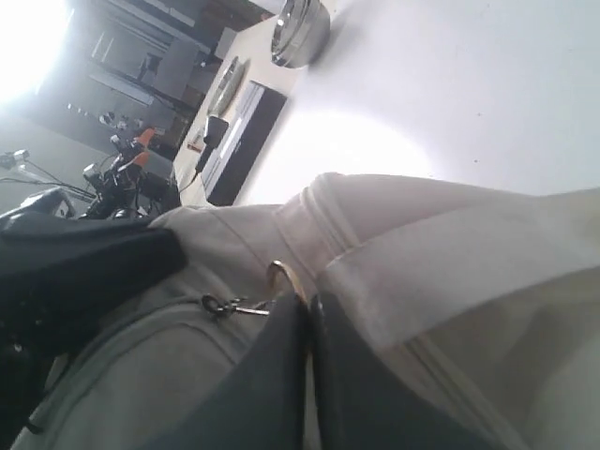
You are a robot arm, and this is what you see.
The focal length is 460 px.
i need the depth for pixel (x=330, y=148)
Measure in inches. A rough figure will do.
25 inches
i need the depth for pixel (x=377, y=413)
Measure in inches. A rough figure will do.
3 inches
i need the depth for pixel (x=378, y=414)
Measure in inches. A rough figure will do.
3 inches
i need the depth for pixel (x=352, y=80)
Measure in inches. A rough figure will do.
27 inches
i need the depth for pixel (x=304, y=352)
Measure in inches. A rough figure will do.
4 inches
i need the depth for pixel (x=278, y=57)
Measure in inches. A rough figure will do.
33 inches
